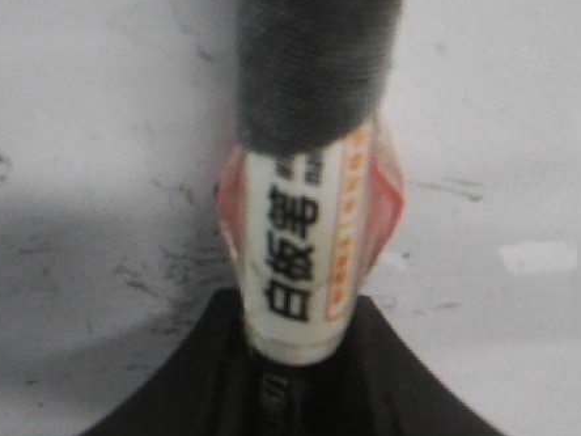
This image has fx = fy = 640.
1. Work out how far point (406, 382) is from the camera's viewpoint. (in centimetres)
8.7
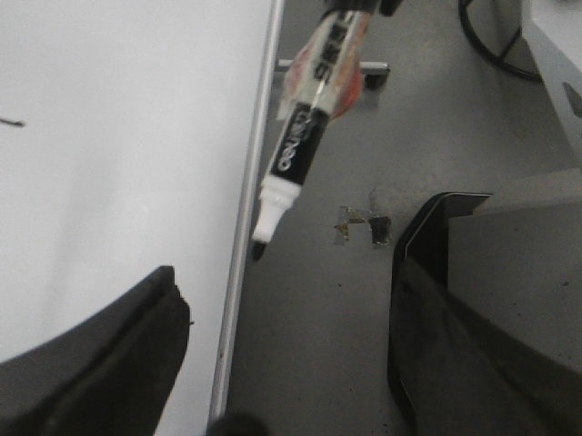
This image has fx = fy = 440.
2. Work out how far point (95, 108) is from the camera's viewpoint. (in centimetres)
32.6
